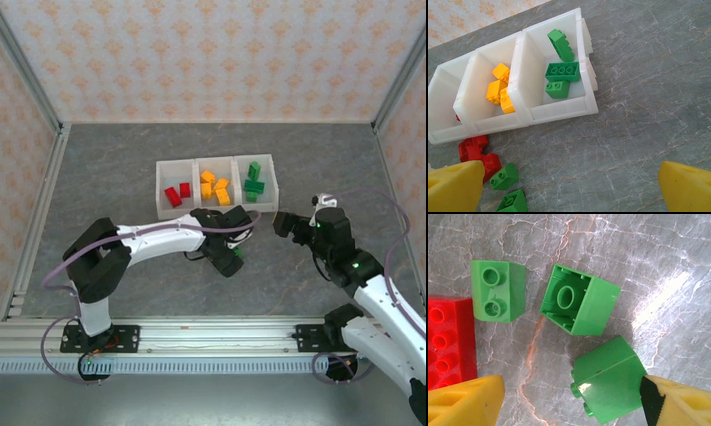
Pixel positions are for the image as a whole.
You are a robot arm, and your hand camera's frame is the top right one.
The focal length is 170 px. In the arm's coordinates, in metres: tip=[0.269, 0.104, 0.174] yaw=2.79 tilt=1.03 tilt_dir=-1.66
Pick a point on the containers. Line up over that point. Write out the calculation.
Containers: at (523, 117)
Where the gripper would land: (621, 188)
Gap right in the picture ≈ -0.136 m
Gap up in the picture ≈ 0.108 m
Picture right, in the arm's axes = (cos(yaw), sin(yaw)) = (cos(2.79), sin(2.79)) = (-0.939, 0.344)
Picture up, in the arm's axes = (-sin(yaw), cos(yaw)) = (-0.344, -0.939)
Move = gap right × picture right + gap up × picture up = -0.136 × (-0.939, 0.344) + 0.108 × (-0.344, -0.939) = (0.091, -0.148) m
New position = tip + move = (0.269, 0.104) + (0.091, -0.148) = (0.360, -0.044) m
Length of the move = √(0.091² + (-0.148)²) = 0.174 m
Lined up before moving (within 0.02 m)? 0.174 ≥ 0.02, so no
